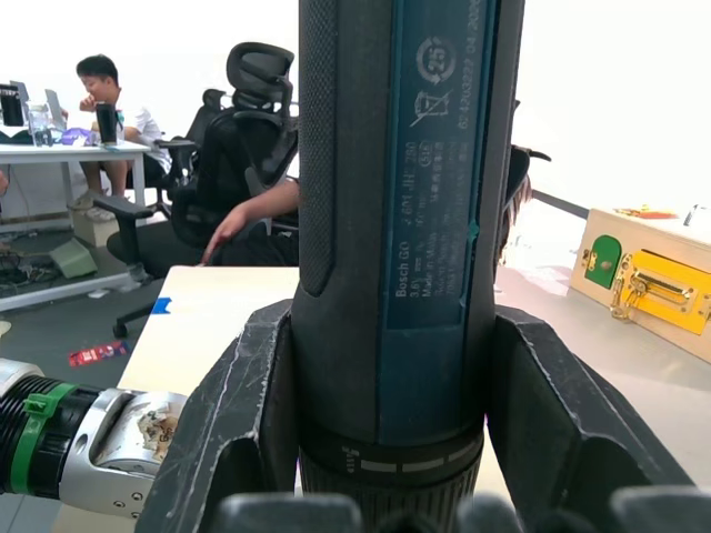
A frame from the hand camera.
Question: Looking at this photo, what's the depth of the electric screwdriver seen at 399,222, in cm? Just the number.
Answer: 6.3

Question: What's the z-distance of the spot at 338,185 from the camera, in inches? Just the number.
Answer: 2.5

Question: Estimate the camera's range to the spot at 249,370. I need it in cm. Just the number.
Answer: 6.5

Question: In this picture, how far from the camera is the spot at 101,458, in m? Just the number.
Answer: 0.212

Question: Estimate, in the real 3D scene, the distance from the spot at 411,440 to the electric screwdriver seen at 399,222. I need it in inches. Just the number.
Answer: 1.5

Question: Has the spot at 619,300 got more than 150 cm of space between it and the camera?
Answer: No

